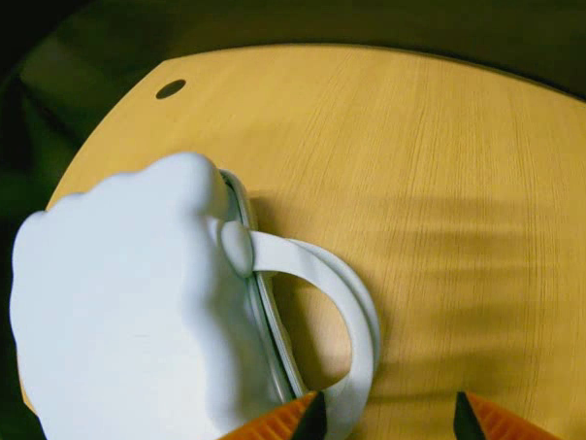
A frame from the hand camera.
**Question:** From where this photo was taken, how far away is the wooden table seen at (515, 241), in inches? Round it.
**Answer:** 10 in.

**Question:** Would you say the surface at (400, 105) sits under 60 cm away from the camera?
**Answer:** Yes.

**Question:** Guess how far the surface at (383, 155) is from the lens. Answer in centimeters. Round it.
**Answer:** 32 cm.

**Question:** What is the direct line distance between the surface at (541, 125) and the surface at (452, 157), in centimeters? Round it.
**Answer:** 17 cm.

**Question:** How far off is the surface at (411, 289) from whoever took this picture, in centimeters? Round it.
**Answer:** 24 cm.

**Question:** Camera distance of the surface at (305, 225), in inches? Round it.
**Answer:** 12 in.

